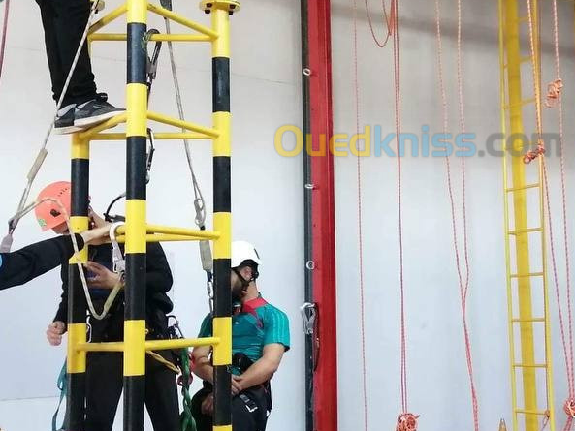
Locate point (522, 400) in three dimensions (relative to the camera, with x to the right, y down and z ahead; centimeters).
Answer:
(248, 197, 976)

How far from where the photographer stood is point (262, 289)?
27.3ft

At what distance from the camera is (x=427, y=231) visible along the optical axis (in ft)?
30.7

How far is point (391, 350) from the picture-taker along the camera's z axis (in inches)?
355

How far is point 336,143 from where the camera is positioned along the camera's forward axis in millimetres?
8956

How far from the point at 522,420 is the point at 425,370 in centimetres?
126

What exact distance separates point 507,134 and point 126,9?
7145 mm

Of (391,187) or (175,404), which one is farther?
(391,187)

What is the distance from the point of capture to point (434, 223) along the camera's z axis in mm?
9411

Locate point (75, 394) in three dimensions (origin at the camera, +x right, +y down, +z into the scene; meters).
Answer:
(-0.76, 0.65, 3.61)

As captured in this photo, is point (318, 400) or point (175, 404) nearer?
point (175, 404)

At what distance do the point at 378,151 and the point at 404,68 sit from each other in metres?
0.97

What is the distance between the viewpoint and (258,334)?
5.05 m

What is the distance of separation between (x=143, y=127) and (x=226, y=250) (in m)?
0.61

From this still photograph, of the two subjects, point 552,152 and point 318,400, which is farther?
point 552,152

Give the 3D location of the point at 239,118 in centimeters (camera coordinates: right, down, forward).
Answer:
(-42, -86, 832)

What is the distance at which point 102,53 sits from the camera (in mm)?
7738

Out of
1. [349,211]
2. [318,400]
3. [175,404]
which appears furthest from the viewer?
[349,211]

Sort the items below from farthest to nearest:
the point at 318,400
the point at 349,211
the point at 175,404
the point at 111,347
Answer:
the point at 349,211 > the point at 318,400 > the point at 175,404 > the point at 111,347

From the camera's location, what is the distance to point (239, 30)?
27.7 feet

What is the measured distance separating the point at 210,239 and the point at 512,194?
709 cm

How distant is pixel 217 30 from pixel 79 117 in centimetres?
59

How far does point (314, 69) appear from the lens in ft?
21.8
